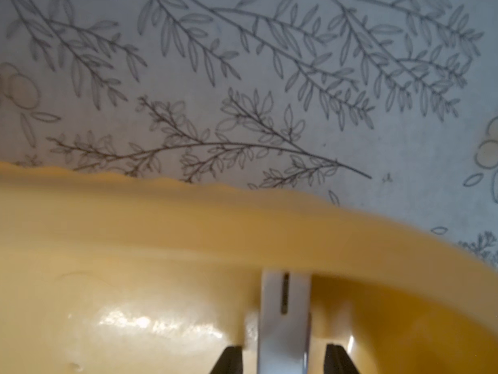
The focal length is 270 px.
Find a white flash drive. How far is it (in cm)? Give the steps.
Position in the image: (283, 341)
Edges: (257, 348), (308, 350)
Span in pixels = sqrt((308 - 257)**2 + (350 - 348)**2) = 51 px
Actual span ~ 1.7 cm
Distance from the camera = focal length * actual span / span in pixels = 270 * 1.7 / 51 = 9.0 cm
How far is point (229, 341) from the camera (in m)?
0.102
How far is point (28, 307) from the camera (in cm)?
9.7
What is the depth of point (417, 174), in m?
0.093
